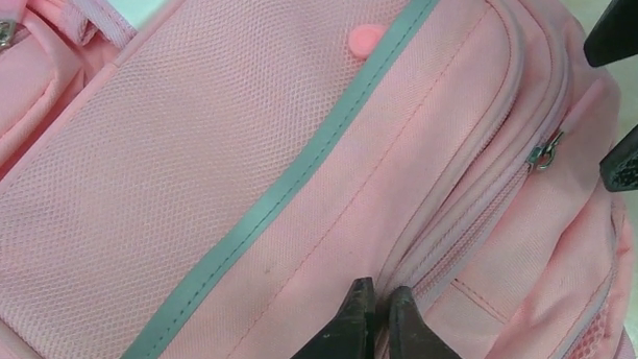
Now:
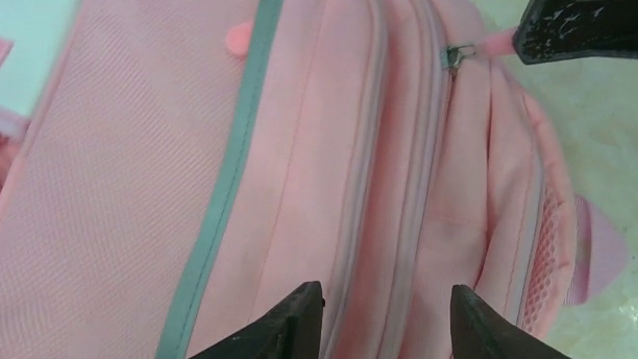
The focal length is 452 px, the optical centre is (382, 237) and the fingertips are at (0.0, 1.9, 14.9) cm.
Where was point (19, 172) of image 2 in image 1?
[104, 79]
